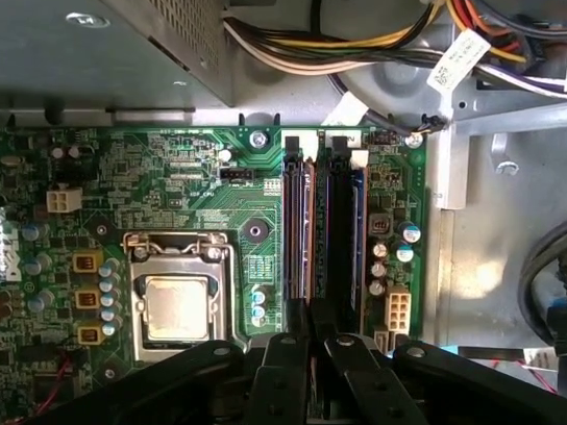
Q1. How far off is the green motherboard seen at (180, 189) from the bluish board seen at (359, 222)? A rough figure will do. Tell me briefly.
A1. That's roughly 8 centimeters.

Q2. How far off is the power supply box seen at (45, 11) from the processor socket seen at (175, 303)? A rough figure will do. Tell me briefly.
A2. That's roughly 16 centimeters.

Q3. How far off is the spot at (162, 102) from the spot at (458, 150)? A rough figure will do. Tell me briefly.
A3. That's roughly 14 centimeters.

Q4. How far off is the spot at (177, 379) from the spot at (204, 180)? A rough figure will do. Tell me briefly.
A4. That's roughly 11 centimeters.

Q5. How far off is the spot at (19, 280) from the spot at (210, 21)? A rough figure will do. Tell me briefly.
A5. That's roughly 16 centimeters.

